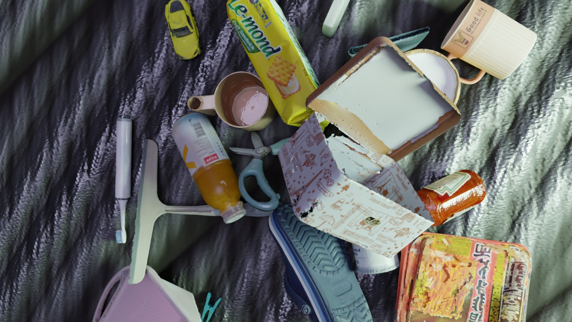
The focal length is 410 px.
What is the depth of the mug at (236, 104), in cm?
66.0
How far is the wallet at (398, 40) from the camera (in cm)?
63.6
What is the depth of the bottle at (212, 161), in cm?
66.7
